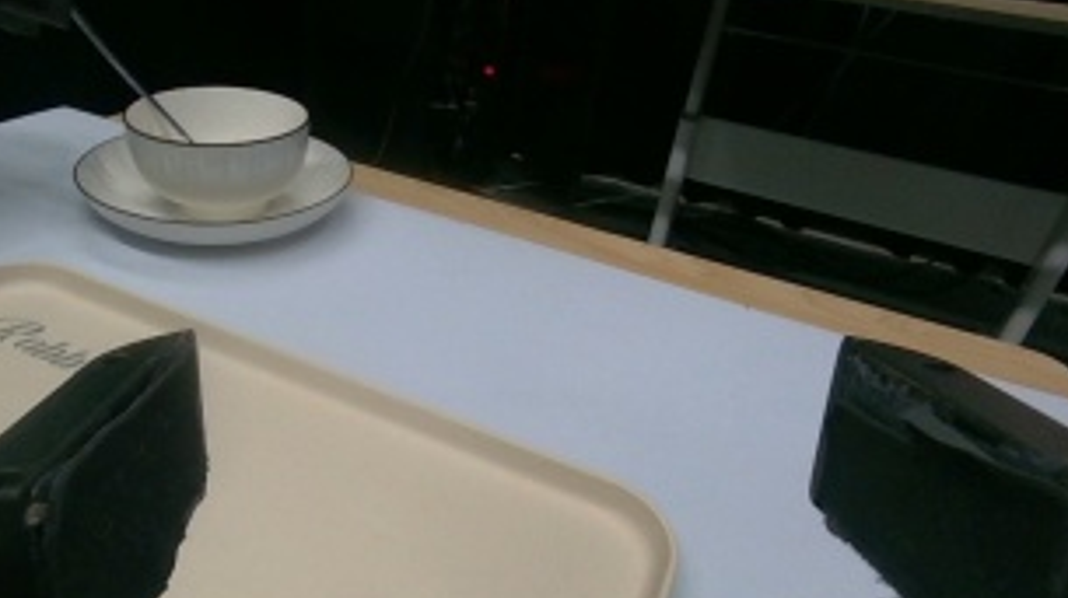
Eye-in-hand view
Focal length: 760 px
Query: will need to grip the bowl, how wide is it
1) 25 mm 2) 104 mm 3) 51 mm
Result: 2)
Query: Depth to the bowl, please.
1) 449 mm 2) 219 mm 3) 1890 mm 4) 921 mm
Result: 1)
